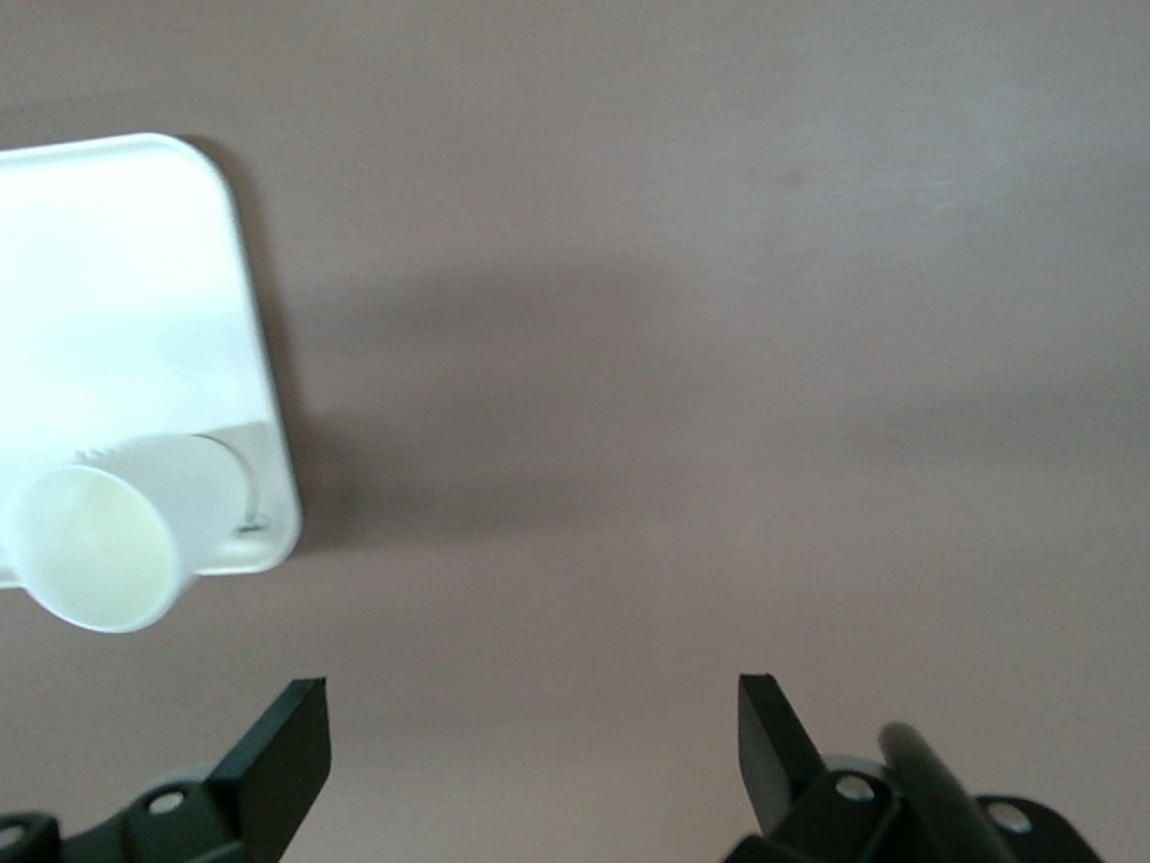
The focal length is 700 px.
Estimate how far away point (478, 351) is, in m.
0.341
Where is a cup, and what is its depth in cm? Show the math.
Location: (110, 534)
Endpoints: (106, 452), (161, 616)
Apparent size = √((161 - 106)² + (616 - 452)²) = 173 px
Actual size ≈ 7.5 cm
Distance from the camera = focal length · actual size / apparent size = 700 · 7.5 / 173 = 30.3 cm
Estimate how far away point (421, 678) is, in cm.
39.4
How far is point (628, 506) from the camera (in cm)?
35.7
